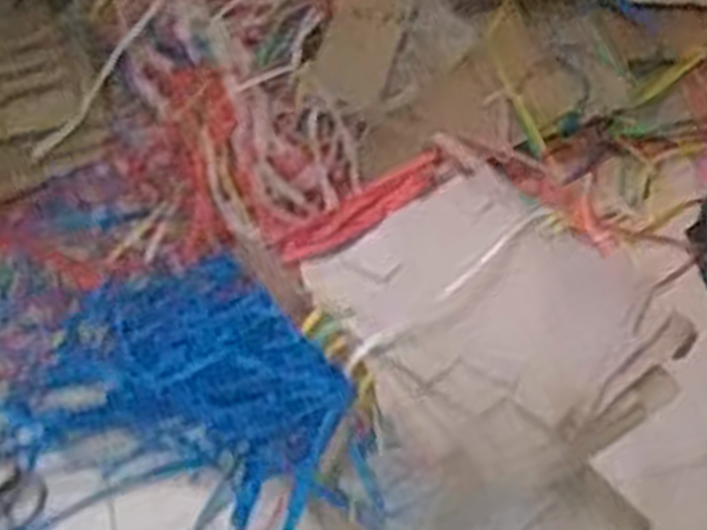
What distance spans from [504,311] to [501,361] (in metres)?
0.05

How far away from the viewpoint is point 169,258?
1.38 metres

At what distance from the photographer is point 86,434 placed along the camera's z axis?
4.124 feet

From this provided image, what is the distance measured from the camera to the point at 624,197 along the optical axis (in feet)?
4.84

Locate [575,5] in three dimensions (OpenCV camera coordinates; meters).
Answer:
(0.284, -0.331, 1.596)

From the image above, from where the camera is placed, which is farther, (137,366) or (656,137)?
(656,137)

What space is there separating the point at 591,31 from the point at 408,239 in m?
0.67

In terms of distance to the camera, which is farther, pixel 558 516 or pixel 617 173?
pixel 617 173

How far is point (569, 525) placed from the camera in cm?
118.1

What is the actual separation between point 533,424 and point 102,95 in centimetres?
74.0

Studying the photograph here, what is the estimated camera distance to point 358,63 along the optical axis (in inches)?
60.91

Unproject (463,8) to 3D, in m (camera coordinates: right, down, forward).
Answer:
(0.139, -0.323, 1.587)

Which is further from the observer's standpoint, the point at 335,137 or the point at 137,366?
the point at 335,137

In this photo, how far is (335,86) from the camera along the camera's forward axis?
1517mm

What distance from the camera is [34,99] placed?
55.12 inches

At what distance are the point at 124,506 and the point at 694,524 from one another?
0.56m

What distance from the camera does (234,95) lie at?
56.72 inches

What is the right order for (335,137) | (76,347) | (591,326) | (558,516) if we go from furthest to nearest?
1. (335,137)
2. (76,347)
3. (558,516)
4. (591,326)

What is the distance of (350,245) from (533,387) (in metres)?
0.21

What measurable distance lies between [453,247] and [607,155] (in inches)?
21.60

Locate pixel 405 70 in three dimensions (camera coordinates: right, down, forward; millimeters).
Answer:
(64, -240, 1544)

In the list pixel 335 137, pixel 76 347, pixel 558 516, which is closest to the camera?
pixel 558 516

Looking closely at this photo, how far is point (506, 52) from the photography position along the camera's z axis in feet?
5.14
